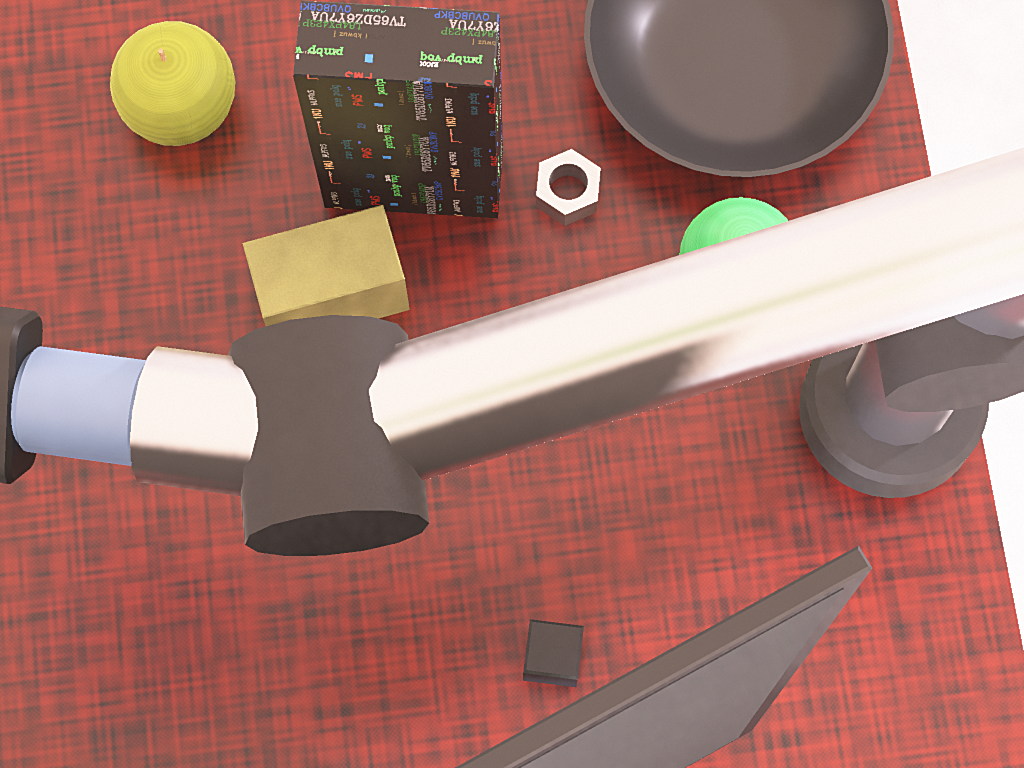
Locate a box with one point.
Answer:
(402, 106)

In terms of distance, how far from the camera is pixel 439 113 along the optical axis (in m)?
1.031

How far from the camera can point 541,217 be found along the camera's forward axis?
1158 mm

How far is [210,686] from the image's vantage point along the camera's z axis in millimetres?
1088

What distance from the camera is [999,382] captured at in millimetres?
949

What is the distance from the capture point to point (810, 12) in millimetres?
1183

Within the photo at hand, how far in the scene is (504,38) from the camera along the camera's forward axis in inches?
46.78

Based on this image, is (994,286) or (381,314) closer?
(994,286)

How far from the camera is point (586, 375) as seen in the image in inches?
32.00

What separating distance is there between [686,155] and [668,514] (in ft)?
0.617

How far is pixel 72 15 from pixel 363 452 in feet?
1.586

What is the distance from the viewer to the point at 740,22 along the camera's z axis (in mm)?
1186

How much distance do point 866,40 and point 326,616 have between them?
1.361 feet

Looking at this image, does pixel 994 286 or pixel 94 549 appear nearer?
pixel 994 286

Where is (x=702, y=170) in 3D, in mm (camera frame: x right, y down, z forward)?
(98, -110, 1126)

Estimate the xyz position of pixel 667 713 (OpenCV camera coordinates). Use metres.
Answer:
(0.052, 0.110, 0.730)

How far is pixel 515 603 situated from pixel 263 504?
12.24 inches

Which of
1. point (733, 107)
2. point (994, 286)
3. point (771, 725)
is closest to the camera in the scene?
point (994, 286)
